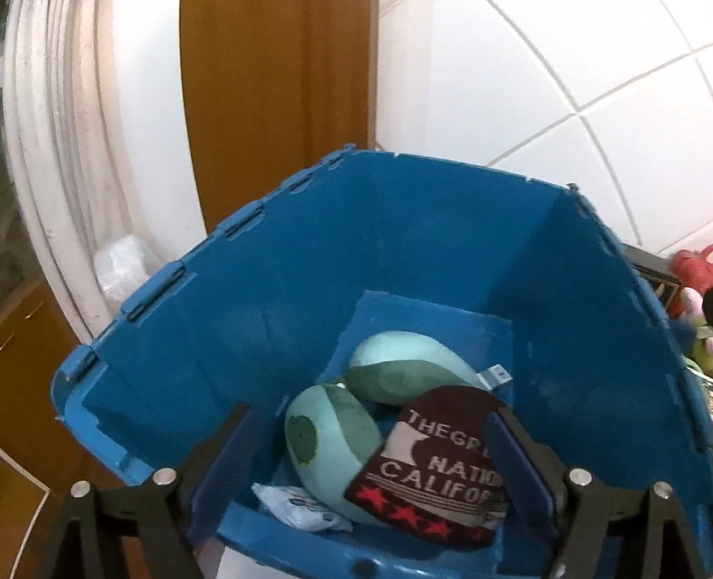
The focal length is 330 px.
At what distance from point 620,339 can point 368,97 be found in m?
0.559

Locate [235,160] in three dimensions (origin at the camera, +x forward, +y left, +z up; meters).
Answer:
(0.642, 0.264, 0.285)

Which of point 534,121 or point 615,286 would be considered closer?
point 615,286

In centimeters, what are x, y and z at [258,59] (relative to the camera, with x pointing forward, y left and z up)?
(49.6, 19.2, 44.8)

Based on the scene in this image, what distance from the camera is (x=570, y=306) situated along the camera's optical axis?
35.2cm

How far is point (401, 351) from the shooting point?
425mm

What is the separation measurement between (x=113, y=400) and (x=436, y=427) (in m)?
0.299

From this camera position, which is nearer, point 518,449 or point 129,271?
point 518,449

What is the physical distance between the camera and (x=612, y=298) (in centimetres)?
25.2

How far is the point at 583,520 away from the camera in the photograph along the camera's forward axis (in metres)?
0.046

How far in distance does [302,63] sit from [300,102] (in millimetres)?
79

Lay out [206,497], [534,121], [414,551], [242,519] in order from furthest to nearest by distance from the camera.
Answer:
1. [534,121]
2. [414,551]
3. [242,519]
4. [206,497]

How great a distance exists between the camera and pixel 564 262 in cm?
40.1

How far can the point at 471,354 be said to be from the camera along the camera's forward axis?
54.8cm

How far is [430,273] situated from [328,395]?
359 millimetres

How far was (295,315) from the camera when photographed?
406 millimetres

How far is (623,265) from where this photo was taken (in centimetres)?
24.4

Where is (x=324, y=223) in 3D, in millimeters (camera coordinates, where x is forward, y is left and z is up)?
(453, 45, 93)

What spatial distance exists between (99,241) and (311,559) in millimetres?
1315

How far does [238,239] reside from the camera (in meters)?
0.286

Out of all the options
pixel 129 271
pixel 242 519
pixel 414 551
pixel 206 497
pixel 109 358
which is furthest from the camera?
pixel 129 271

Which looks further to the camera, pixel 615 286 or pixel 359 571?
pixel 615 286

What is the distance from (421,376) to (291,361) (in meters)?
0.169
